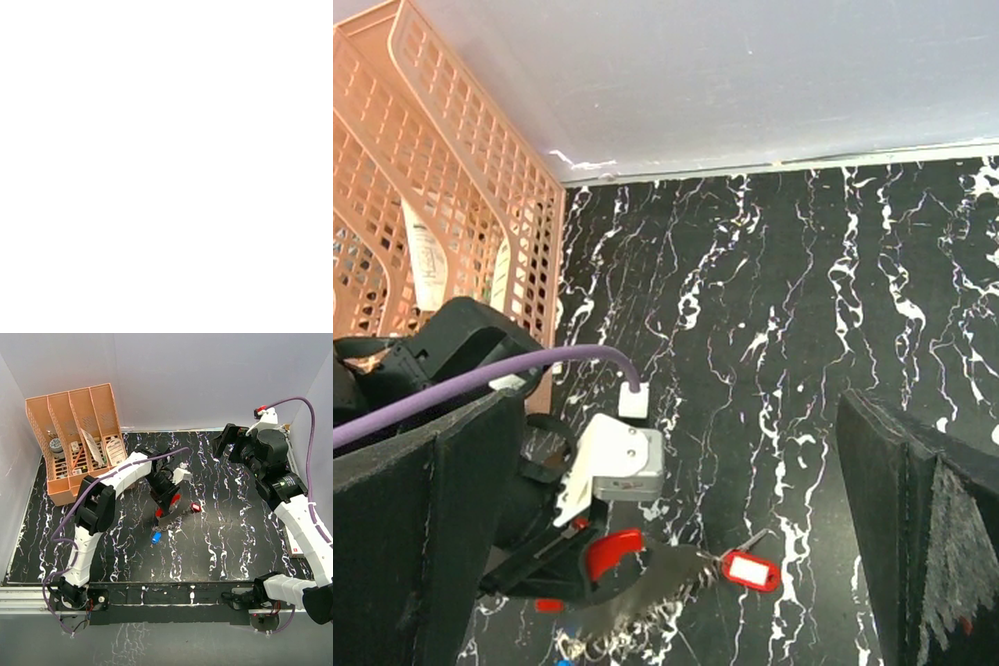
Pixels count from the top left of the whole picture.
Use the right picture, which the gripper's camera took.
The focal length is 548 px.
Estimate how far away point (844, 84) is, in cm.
54.1
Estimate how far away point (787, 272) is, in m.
0.556
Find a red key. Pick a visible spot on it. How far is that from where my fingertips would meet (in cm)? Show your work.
Where the fingertips would meet: at (678, 400), depth ~ 14.9 cm
Red key: at (749, 569), depth ~ 42.7 cm
Forward = object depth - fingertip depth = 42.7 - 14.9 = 27.8 cm
Right of the fingertips ~ 4.1 cm
Down from the fingertips ~ 16.5 cm
Total distance = sqrt(forward**2 + right**2 + down**2) = sqrt(27.8**2 + 4.1**2 + 16.5**2) = 32.6 cm
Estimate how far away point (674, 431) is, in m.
0.519
